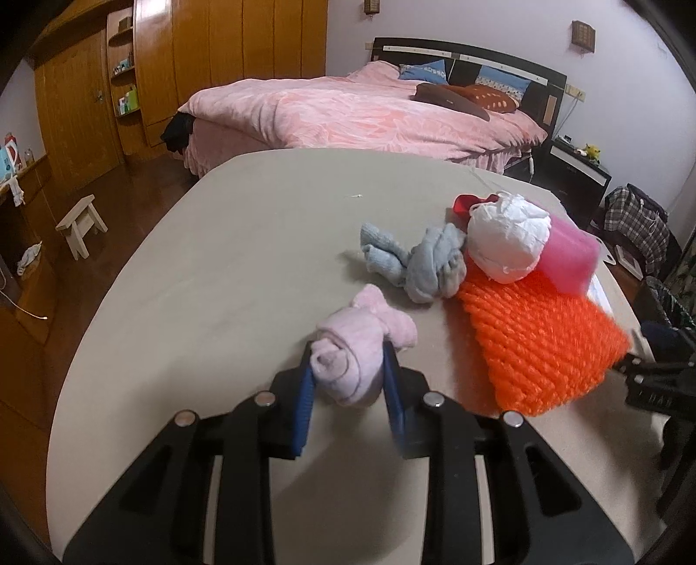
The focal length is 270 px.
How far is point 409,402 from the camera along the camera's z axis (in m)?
0.078

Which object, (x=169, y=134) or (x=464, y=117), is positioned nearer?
(x=464, y=117)

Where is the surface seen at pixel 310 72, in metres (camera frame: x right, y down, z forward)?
(-0.506, -2.757, 2.624)

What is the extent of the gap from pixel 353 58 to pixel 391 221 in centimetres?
338.7

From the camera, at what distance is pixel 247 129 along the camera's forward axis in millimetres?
620

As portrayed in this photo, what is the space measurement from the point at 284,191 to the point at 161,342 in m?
0.209

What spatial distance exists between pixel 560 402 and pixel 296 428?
13.5cm

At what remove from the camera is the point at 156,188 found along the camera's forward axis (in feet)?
5.051

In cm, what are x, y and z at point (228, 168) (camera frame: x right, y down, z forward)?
(-18.3, -17.6, 34.6)

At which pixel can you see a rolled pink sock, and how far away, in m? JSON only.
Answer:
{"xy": [355, 348], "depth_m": 0.106}

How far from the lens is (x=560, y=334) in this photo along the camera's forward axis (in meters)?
0.129

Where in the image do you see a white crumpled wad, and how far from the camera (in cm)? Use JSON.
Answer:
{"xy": [507, 241], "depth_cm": 13.0}

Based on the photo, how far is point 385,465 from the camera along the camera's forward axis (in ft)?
0.361

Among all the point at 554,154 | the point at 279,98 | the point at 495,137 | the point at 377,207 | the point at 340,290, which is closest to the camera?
the point at 340,290

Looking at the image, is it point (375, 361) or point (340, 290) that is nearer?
point (375, 361)

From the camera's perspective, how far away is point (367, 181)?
30.8 centimetres

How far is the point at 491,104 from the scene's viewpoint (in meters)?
1.168

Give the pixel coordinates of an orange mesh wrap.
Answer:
(544,343)

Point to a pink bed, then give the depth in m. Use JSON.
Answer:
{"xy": [370, 113], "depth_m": 0.553}

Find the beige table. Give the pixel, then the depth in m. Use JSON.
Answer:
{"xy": [244, 261], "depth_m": 0.206}

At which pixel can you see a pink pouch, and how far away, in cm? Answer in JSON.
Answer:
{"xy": [570, 257], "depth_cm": 11.7}

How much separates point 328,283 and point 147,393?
5.92 inches

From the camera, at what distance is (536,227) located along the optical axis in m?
0.118
